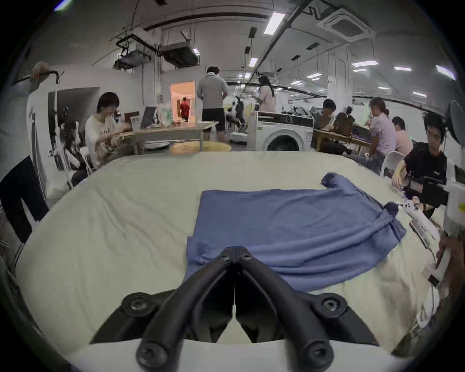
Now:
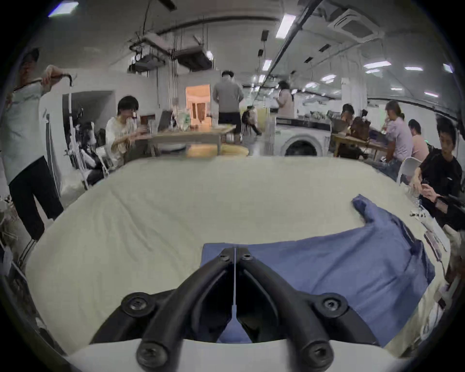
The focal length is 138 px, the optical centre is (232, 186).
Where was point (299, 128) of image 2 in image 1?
[282, 124]
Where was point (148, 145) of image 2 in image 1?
[131, 143]
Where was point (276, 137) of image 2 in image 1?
[258, 132]
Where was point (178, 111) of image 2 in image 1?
[161, 108]
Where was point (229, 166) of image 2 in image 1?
[210, 161]
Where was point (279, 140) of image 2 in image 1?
[261, 136]
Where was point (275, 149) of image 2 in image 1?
[257, 144]
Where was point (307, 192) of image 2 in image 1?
[287, 184]
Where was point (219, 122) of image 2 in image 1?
[203, 119]
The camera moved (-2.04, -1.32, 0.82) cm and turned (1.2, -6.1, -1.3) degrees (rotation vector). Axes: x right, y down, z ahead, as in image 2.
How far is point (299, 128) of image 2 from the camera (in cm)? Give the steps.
In image 1: (282, 124)
Lens distortion: too large to triangulate
Depth by eye: about 106.0 cm
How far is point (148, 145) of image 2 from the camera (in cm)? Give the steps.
In image 1: (131, 143)
Lens distortion: too large to triangulate
Depth by eye: about 127.5 cm
